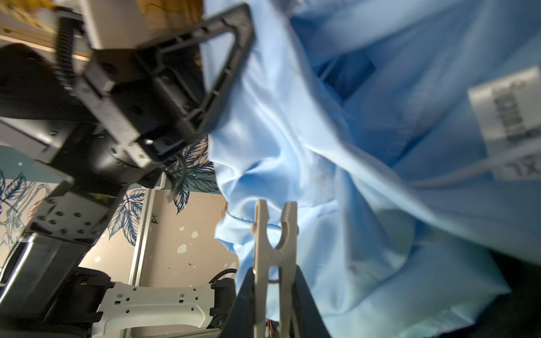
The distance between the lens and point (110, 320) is 31.5 cm.
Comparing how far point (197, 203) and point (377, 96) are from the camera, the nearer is point (377, 96).
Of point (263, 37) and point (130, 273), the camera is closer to point (263, 37).
